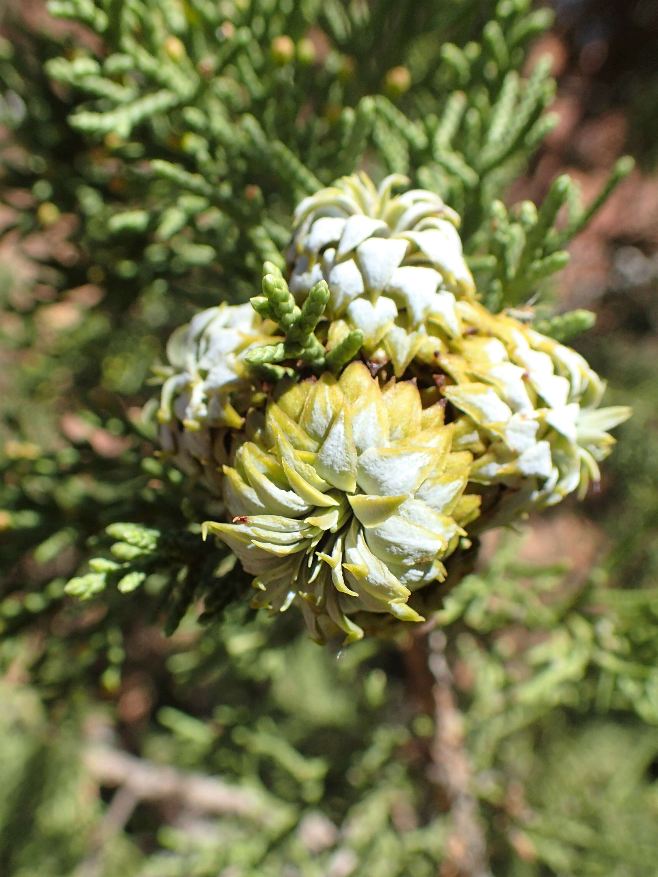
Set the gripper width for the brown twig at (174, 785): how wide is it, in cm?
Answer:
Around 0.4 centimetres across.
